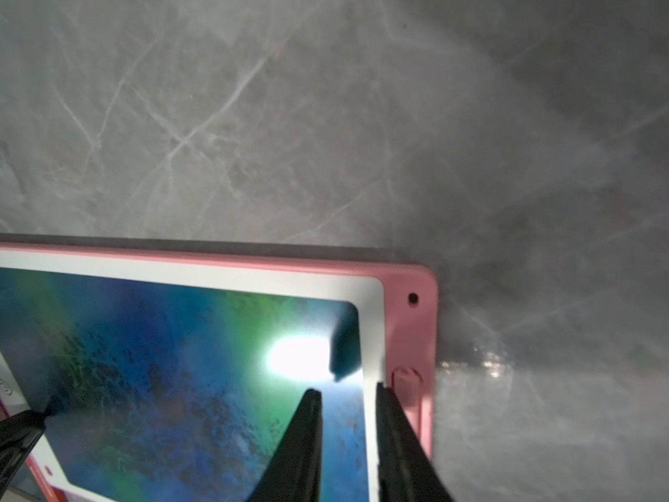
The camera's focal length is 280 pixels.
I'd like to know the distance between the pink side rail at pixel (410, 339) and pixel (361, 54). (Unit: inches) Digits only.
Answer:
3.1
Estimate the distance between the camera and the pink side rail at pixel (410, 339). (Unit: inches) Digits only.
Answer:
3.6
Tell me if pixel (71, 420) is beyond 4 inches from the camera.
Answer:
Yes.
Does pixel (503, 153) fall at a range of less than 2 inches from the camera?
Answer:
No.
